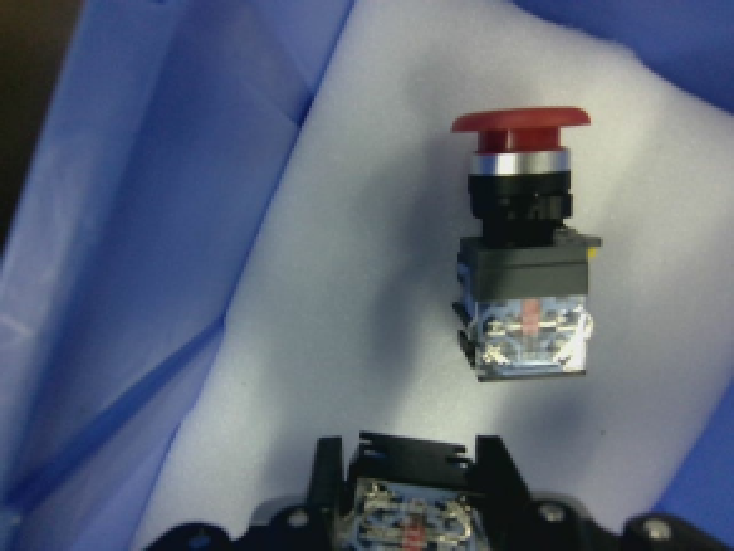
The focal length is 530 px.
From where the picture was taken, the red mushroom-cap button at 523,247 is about 157 mm away.
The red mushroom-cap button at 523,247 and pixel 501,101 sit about 57 mm from each other.
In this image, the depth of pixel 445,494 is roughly 137 mm.
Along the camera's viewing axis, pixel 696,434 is 199 mm out.
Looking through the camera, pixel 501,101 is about 182 mm away.
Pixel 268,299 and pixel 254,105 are 86 mm apart.
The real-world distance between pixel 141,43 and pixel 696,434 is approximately 220 mm.
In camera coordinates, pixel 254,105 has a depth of 121 mm.
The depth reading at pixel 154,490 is 203 mm.
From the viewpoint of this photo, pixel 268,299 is 192 mm away.
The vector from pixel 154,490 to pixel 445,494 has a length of 125 mm.
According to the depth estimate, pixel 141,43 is 70 mm from the camera.
